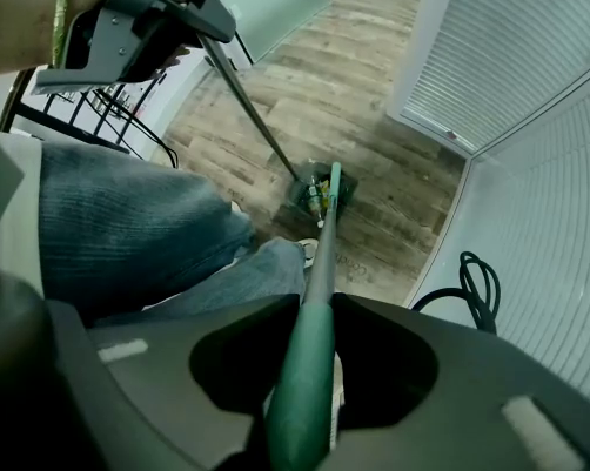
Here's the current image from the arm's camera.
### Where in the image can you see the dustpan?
column 296, row 201

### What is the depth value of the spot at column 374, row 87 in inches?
26.8 inches

